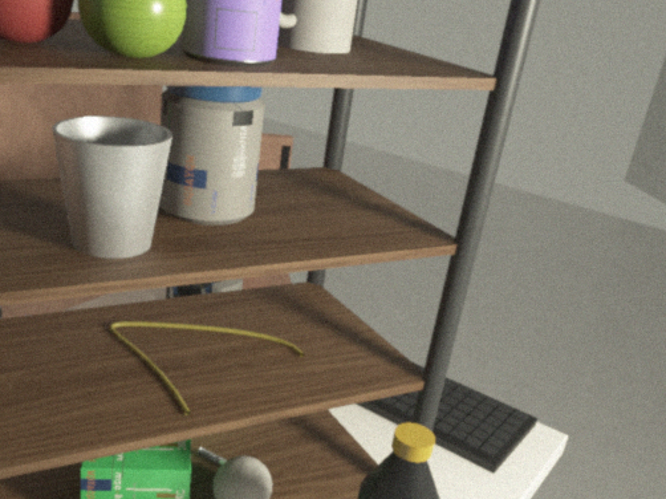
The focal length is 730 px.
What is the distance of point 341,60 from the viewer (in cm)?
58.8

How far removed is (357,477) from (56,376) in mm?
335

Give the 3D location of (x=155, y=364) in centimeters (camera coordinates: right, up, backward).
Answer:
(-16.2, -10.5, -65.6)

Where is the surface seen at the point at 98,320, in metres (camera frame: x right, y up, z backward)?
(-0.234, -0.071, -0.714)

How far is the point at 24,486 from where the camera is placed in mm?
675

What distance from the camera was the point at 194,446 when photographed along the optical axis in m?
0.772

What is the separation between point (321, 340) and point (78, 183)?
1.077ft

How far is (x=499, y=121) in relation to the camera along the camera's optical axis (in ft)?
1.981

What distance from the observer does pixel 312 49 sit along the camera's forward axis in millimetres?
613

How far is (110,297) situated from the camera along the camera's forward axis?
1076mm

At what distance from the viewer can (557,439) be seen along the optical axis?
2.982 feet

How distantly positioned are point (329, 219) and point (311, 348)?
14.1cm

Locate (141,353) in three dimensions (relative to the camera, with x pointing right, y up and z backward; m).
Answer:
(-0.176, -0.096, -0.660)

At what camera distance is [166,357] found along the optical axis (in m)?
0.669

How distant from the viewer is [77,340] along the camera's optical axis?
0.673 m

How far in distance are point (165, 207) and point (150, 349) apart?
0.150 m
